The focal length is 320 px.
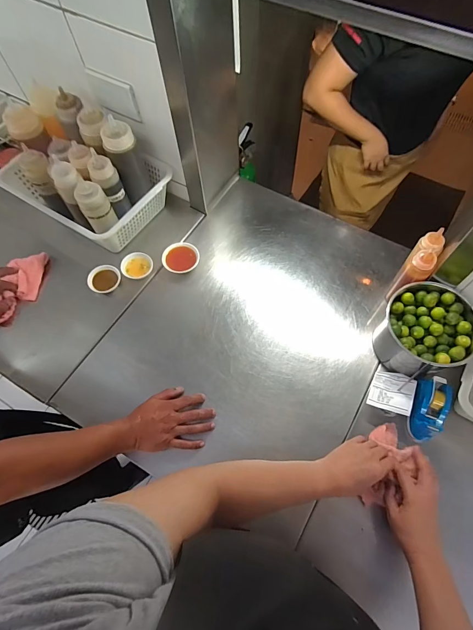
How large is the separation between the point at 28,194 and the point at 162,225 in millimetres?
330

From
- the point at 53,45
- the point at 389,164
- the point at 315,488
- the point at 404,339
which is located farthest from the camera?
the point at 389,164

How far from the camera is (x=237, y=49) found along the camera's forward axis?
734mm

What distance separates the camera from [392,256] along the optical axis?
0.803 m

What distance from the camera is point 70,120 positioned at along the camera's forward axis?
0.775m

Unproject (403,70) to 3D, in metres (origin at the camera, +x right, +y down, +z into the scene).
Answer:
(0.451, -0.653, 0.909)

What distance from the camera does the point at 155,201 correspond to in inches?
32.96

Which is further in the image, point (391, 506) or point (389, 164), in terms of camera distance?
point (389, 164)

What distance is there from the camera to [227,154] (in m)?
0.869

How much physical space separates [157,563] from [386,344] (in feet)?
1.910

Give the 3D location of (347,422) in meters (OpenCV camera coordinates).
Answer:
(0.222, 0.216, 0.617)

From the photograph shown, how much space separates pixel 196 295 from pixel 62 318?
0.352 metres

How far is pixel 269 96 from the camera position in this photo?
1.396m

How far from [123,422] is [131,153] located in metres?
0.565

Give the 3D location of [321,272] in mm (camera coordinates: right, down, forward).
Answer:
(209, -101, 796)

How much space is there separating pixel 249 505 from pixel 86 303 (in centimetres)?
66.8

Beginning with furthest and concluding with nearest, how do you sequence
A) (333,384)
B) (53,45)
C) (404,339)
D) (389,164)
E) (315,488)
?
(389,164)
(53,45)
(333,384)
(404,339)
(315,488)

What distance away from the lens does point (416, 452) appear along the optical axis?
55.4 cm

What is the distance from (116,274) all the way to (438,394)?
742mm

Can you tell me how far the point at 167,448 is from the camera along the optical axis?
1.965ft

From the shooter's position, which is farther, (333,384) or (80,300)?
(80,300)

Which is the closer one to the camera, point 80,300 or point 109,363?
point 109,363

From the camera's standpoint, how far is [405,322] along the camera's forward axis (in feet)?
2.065
